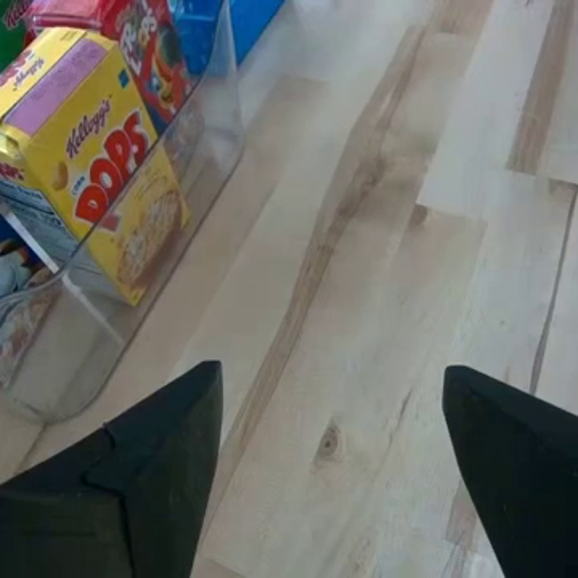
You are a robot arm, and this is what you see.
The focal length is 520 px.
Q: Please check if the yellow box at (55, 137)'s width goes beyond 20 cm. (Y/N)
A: N
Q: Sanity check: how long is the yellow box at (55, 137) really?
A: From one end to the other, the yellow box at (55, 137) is roughly 12.3 cm.
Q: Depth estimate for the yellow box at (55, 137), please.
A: The camera is separated from the yellow box at (55, 137) by 21.0 cm.
